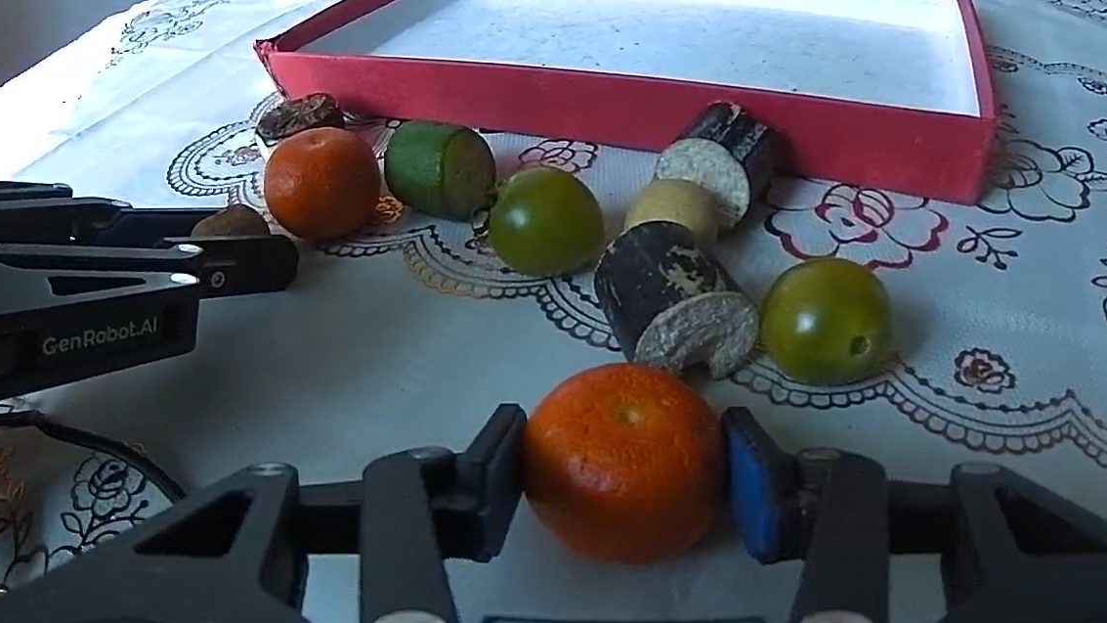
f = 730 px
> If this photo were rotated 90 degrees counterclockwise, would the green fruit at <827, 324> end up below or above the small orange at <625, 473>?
above
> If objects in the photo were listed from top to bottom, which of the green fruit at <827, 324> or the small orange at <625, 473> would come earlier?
the green fruit
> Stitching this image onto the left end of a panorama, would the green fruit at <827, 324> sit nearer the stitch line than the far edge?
yes
